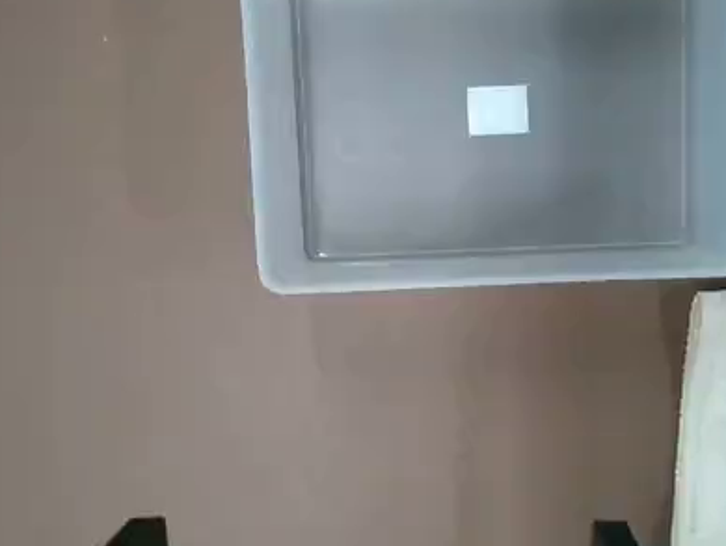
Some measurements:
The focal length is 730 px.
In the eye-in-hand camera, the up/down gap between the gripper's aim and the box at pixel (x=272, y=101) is 0.140 m up.
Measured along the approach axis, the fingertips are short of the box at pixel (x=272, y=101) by 0.355 m.
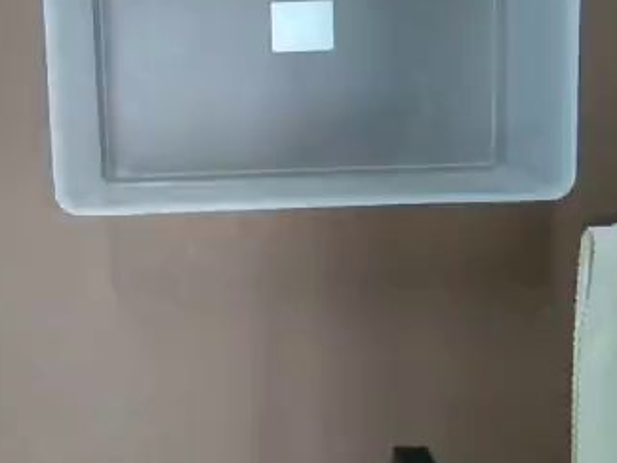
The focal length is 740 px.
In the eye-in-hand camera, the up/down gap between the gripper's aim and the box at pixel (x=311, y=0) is 0.160 m up.
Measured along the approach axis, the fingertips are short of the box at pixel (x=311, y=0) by 0.414 m.
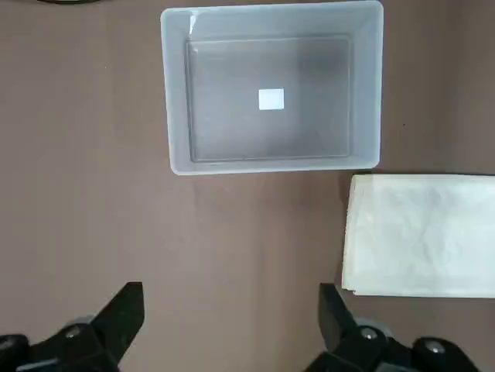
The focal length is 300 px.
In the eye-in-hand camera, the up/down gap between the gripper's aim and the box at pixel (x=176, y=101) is 0.151 m up.
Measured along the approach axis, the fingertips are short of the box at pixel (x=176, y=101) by 0.354 m.
